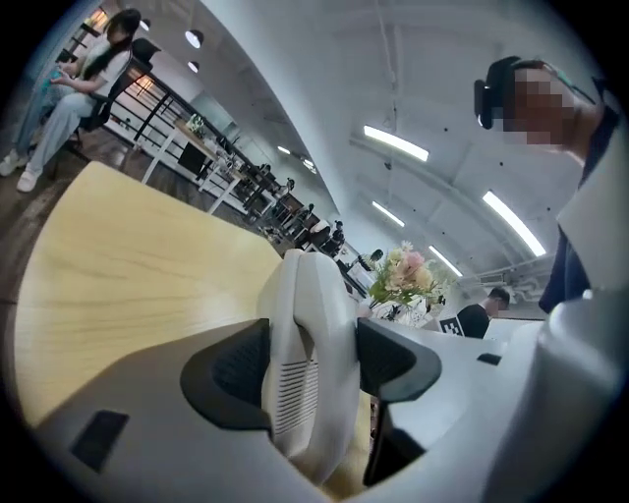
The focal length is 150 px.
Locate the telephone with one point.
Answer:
(309, 344)

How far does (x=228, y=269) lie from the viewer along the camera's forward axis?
0.286m

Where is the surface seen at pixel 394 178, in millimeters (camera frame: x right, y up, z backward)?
(2243, 1926, -3553)

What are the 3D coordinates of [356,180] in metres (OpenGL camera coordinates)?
(1.626, 2.555, -5.156)

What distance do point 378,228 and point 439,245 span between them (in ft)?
7.044

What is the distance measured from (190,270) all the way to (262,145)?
7.116 m

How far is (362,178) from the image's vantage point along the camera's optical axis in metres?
4.776

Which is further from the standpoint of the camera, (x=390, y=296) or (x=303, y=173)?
(x=303, y=173)

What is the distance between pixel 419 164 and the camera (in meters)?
2.653

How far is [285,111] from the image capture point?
2224 millimetres

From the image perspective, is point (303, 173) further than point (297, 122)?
Yes

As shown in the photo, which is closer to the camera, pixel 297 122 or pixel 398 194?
pixel 297 122

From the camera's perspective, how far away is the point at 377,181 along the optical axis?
4250 mm

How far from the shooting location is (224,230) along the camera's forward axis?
0.391 metres

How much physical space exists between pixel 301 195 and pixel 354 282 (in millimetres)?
4398

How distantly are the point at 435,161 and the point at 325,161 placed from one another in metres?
2.703

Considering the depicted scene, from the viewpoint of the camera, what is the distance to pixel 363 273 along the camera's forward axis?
214.8 cm

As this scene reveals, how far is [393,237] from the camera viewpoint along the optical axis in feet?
16.221
